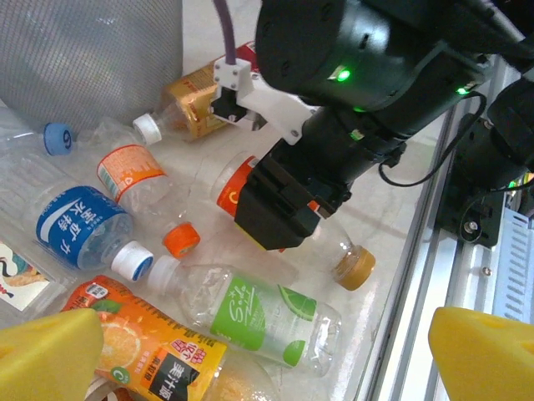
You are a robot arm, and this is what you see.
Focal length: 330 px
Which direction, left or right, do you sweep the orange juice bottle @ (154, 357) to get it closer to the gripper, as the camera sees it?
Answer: right
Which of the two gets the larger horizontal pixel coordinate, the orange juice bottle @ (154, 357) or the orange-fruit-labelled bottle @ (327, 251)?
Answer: the orange-fruit-labelled bottle
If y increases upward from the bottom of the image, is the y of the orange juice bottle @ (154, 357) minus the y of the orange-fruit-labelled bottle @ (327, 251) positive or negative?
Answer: negative
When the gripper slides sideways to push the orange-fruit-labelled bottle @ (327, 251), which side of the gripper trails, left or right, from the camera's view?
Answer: left
